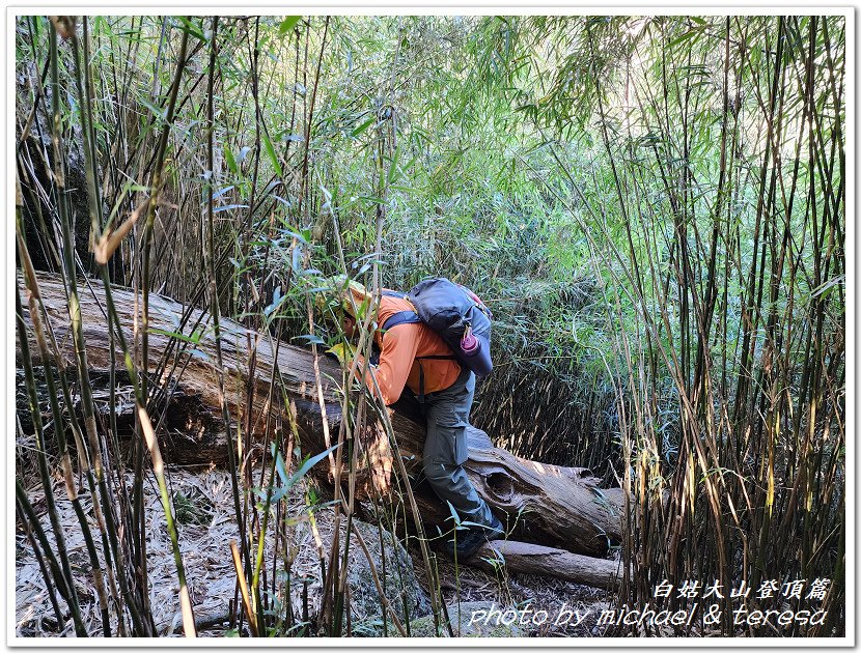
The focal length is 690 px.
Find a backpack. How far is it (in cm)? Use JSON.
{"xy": [450, 320], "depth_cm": 305.3}
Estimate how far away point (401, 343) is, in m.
3.063
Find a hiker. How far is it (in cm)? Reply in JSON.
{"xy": [435, 401], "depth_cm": 342.1}
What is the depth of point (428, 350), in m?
3.247
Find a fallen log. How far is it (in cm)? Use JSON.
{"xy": [204, 434], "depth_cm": 321.3}
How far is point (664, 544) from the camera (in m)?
2.756
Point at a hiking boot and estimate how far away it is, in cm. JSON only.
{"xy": [474, 538], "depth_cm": 357.1}
